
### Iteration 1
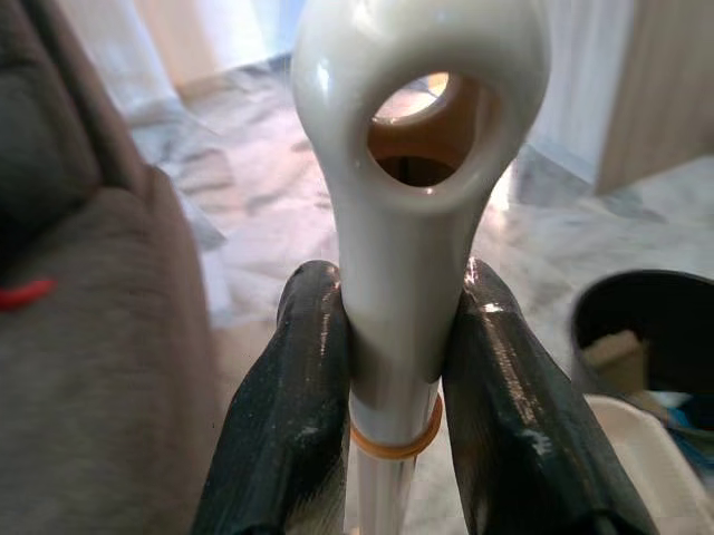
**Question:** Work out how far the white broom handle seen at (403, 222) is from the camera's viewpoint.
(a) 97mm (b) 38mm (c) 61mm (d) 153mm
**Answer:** c

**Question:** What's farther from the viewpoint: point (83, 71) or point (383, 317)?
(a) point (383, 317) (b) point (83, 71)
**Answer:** b

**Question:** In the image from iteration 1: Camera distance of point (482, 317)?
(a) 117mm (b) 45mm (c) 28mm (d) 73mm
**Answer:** d

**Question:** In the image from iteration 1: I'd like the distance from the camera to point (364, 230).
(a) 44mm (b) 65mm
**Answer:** b


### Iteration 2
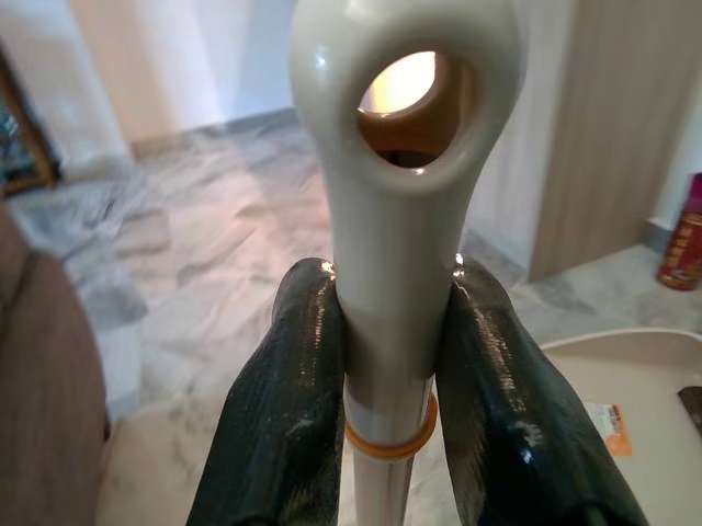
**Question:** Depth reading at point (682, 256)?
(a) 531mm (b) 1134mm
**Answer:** b

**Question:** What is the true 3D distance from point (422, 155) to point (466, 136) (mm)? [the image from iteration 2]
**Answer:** 6mm

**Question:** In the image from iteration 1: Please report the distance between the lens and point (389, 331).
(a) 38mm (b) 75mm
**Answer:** b

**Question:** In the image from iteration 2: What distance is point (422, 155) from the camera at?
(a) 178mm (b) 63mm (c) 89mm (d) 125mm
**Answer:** b

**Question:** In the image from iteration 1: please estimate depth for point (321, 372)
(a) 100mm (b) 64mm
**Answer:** b

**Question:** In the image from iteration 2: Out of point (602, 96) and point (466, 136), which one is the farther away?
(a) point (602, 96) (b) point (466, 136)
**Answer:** a

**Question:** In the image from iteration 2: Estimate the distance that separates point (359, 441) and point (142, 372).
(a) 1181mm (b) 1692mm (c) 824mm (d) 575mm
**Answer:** a

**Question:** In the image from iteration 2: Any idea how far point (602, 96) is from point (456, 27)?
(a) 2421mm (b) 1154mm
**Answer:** b

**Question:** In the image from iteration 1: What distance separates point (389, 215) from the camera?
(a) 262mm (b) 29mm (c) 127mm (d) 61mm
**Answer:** d

